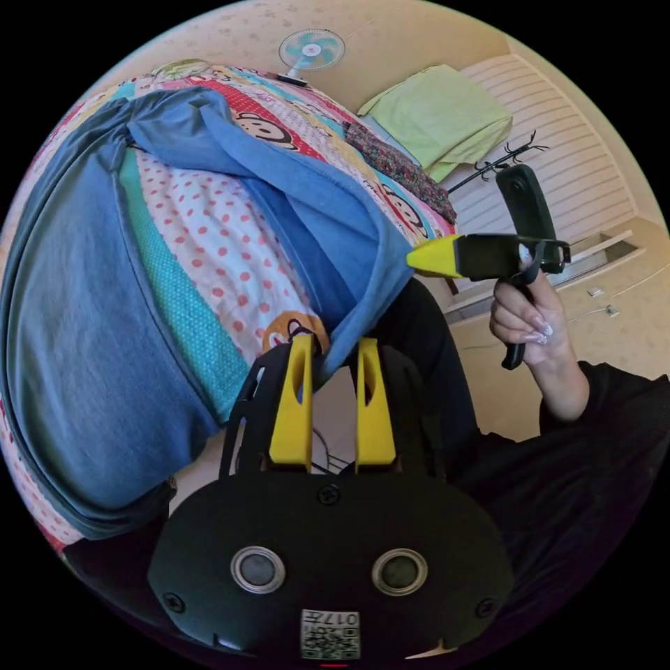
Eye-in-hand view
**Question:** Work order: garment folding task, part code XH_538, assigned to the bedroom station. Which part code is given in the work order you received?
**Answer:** XH_538

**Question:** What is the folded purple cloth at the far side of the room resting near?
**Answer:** The folded cloth there is light green, not purple, and it lies near a black rack with hooks.

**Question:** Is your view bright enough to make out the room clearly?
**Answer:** Yes, the room is well lit and most things are clear, though the wide lens bends the view and leaves black corners.

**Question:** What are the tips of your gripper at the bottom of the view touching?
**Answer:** The edge of the blue denim

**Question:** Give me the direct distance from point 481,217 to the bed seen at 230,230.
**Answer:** About 85.7 inches

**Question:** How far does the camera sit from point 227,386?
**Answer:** About 4.8 inches

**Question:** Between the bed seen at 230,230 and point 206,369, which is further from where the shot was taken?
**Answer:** The bed seen at 230,230

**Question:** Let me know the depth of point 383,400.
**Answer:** About 3.2 inches

